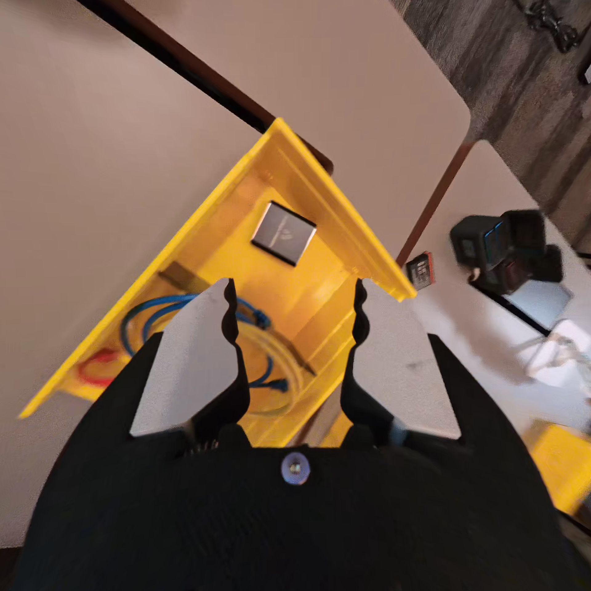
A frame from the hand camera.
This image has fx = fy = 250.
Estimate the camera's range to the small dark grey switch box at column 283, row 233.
28.4 cm
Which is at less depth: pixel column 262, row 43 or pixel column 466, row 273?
pixel column 262, row 43
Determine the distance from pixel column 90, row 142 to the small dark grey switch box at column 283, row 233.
18.8 cm
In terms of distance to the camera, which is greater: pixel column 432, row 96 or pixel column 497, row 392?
pixel column 497, row 392
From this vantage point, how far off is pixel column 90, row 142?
21.4 cm
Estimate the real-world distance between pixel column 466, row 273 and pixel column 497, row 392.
39.1 cm
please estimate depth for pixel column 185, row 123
23.3 cm
